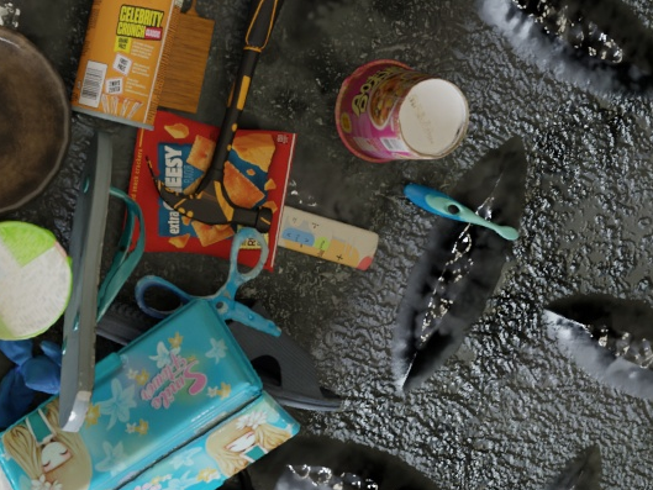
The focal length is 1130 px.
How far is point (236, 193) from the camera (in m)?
1.009
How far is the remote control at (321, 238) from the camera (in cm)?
108.4
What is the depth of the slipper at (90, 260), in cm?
95.2
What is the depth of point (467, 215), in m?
1.115
